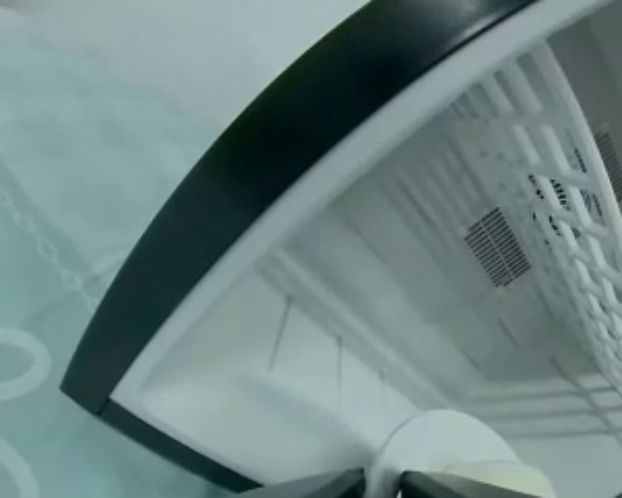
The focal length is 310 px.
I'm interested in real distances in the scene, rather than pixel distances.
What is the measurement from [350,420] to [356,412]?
0.044ft

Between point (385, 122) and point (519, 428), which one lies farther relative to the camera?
point (519, 428)

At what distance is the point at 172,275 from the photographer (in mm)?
91

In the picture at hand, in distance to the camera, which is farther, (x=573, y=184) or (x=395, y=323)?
(x=395, y=323)

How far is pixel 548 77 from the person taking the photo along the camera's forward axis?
93mm

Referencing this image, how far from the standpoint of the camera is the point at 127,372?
0.11 meters

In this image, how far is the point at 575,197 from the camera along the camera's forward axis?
0.418 feet

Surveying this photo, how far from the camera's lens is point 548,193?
0.16 m

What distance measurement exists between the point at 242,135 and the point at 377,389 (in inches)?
10.03

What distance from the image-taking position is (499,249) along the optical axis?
0.28 metres

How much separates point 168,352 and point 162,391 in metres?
0.03

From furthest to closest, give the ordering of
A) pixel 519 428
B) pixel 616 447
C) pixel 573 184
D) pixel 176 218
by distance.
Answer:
1. pixel 519 428
2. pixel 616 447
3. pixel 573 184
4. pixel 176 218

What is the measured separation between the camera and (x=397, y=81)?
0.07m

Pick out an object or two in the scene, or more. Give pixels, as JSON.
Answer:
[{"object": "white wire shelf", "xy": [583, 224]}, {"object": "plate", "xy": [447, 449]}]

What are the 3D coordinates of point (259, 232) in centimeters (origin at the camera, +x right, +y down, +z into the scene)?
(-1.3, -0.4, 8.4)

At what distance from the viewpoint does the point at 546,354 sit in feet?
1.01

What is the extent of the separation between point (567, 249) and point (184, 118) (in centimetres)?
48.0

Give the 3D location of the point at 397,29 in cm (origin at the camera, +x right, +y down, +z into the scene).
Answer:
(1.7, -5.2, 6.6)
